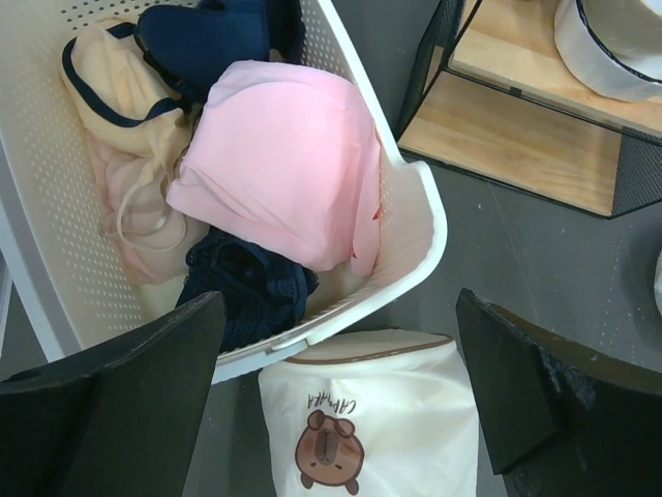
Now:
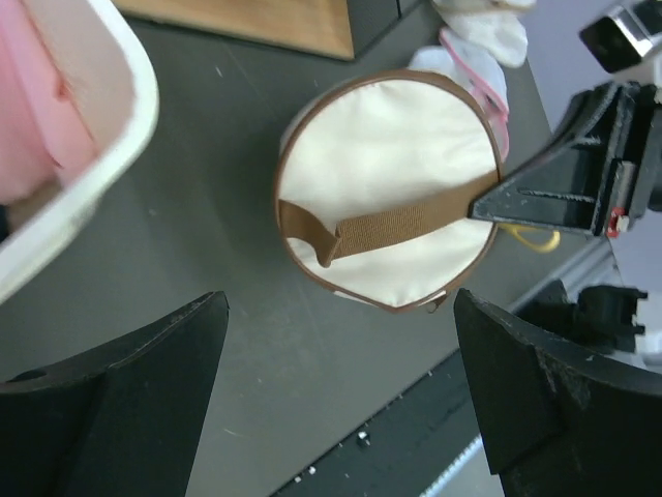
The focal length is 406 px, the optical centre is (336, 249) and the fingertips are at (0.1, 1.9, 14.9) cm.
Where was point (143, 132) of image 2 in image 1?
[429, 268]
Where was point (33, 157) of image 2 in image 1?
[343, 248]
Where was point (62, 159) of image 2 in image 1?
[358, 253]
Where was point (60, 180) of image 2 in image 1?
[350, 264]
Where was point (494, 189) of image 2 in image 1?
out of view
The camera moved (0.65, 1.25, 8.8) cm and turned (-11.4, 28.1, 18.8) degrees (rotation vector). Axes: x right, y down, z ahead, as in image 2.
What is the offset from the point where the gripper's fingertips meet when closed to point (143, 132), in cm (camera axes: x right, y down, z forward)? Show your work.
Same point in image 1: (429, 268)
Lens distortion: small
Corrected for the turn = (429, 268) rotated by (11.4, -28.1, -18.8) degrees = (216, 188)
Shift in x = 216 - 143 = 73 px
Pixels from centre = 216 - 336 = -120 px
Depth = (focal length · move right - pixels from centre · move ahead) / shift = (406 · 0.65 - (-120) · 8.8) / 73 = (263.9 - (-1056)) / 73 = 1319.9 / 73 = 18.1 cm
Right of the camera = (x - centre x) · depth / focal length = (143 - 336) · 18.1 / 406 = -8.6 cm
Down from the camera = (y - centre y) · depth / focal length = (132 - 249) · 18.1 / 406 = -5.2 cm
Offset = (right, down, depth) - fingertips = (-8.6, -5.2, 18.1) - (0.1, 1.9, 14.9) = (-8.7, -7.1, 3.2) cm
Between the fingers? no
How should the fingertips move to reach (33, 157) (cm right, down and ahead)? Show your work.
Same point in image 1: (343, 248)
Lens distortion: small
Corrected for the turn = (343, 248) rotated by (11.4, -28.1, -18.8) degrees = (114, 195)
Shift in x = 114 - 33 = 81 px
Pixels from centre = 114 - 336 = -222 px
Depth = (focal length · move right - pixels from centre · move ahead) / shift = (406 · 0.65 - (-222) · 8.8) / 81 = (263.9 - (-1953.6)) / 81 = 2217.5 / 81 = 27.4 cm
Right of the camera ≈ -20.8 cm
Down from the camera ≈ -6.2 cm
Offset = (right, down, depth) - fingertips = (-20.8, -6.2, 27.4) - (0.1, 1.9, 14.9) = (-20.9, -8.1, 12.5) cm
Between the fingers? no
